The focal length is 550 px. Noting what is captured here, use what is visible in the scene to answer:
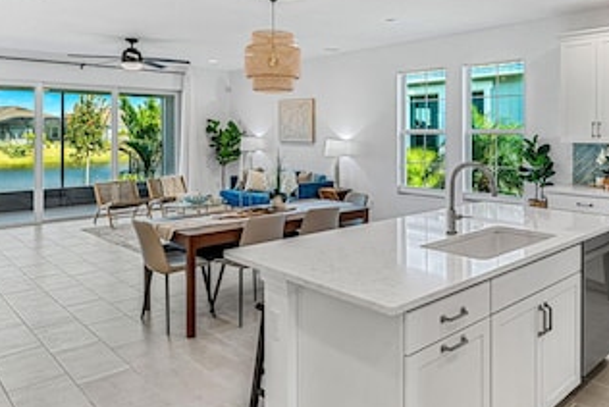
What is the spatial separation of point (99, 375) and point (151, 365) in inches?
10.9

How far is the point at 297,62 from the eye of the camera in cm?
432

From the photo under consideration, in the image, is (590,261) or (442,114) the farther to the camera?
(442,114)

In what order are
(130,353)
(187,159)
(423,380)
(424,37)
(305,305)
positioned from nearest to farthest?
(423,380), (305,305), (130,353), (424,37), (187,159)

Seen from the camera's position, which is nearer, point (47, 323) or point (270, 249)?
point (270, 249)

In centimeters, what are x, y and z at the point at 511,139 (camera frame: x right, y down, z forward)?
(232, -70, 587)

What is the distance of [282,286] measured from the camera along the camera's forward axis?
90.8 inches

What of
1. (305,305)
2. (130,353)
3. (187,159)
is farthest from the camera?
(187,159)

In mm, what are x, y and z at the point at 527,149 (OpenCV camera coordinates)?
(2246, -538, 5282)

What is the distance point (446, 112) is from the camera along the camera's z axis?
6.47 m

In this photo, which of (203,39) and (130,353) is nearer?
(130,353)

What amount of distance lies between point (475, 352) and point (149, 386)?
1.99 m

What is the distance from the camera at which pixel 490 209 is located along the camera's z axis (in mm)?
3437

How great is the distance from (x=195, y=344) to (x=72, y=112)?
644 centimetres

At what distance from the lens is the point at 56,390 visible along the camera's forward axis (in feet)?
11.2

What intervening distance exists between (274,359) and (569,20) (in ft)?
14.6

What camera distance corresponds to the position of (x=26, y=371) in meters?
3.70

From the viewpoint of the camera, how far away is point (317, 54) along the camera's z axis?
26.6 feet

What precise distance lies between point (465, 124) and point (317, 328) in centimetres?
466

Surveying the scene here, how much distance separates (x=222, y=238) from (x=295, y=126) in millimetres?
4798

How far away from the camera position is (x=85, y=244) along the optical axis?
7399 millimetres

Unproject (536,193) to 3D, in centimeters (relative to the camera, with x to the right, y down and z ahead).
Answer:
(237, -9, 538)

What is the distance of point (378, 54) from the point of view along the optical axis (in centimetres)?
729
